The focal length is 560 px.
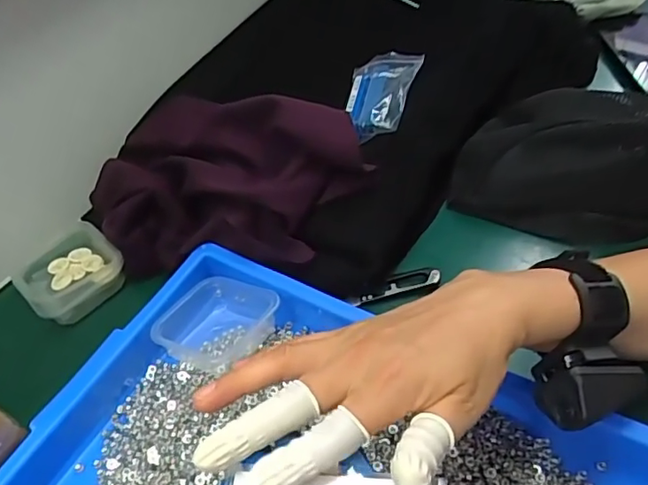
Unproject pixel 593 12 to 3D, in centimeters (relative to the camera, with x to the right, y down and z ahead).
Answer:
(33.0, -28.2, 69.5)

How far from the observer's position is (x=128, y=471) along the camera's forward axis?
382mm

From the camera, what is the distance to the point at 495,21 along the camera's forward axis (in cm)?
64.8

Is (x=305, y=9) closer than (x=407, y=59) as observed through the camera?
No

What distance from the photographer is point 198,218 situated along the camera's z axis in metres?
0.467

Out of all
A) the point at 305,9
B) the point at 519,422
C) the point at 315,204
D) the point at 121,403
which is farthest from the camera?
the point at 305,9

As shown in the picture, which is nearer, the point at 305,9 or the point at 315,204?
the point at 315,204

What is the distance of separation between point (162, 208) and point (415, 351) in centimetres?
29.2

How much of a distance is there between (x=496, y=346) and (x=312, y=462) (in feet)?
0.347

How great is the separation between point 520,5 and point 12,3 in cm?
55.4

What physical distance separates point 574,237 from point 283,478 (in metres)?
0.362

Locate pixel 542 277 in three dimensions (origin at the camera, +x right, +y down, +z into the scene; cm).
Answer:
(12.3, 2.0, 31.7)

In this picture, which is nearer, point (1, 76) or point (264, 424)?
point (264, 424)

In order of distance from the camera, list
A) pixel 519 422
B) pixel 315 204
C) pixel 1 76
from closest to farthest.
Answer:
pixel 519 422
pixel 315 204
pixel 1 76

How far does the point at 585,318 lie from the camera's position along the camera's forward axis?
0.310 m

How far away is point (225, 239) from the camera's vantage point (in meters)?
0.459

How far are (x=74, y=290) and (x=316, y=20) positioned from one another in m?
0.430

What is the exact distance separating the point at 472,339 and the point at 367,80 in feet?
1.196

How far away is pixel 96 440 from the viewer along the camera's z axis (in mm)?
404

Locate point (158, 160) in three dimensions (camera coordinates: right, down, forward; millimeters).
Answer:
(-147, -73, 493)

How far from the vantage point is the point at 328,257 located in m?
0.460

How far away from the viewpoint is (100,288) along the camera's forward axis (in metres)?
0.487

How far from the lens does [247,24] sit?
2.156ft
